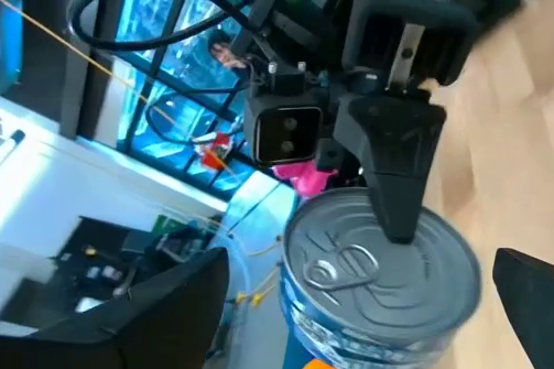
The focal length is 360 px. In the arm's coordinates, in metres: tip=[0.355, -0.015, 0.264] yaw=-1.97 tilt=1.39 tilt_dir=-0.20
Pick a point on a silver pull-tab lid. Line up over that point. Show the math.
Silver pull-tab lid: at (366, 270)
Spot straight below the gripper: (443, 322)
Offset right in the image ≈ -0.014 m
Offset up in the image ≈ 0.021 m
Image right, in the arm's axes = (cos(yaw), sin(yaw)) = (cos(-1.97), sin(-1.97)) = (-0.389, -0.921)
Image up, in the arm's axes = (-sin(yaw), cos(yaw)) = (0.921, -0.389)
Move = offset right × image right + offset up × image up = -0.014 × (-0.389, -0.921) + 0.021 × (0.921, -0.389) = (0.025, 0.005) m
Target = tip + move = (0.355, -0.015) + (0.025, 0.005) = (0.380, -0.010) m
Length of the move = √(0.025² + 0.005²) = 0.025 m
Lined up before the move (within 0.02 m)? 0.025 ≥ 0.02, so no
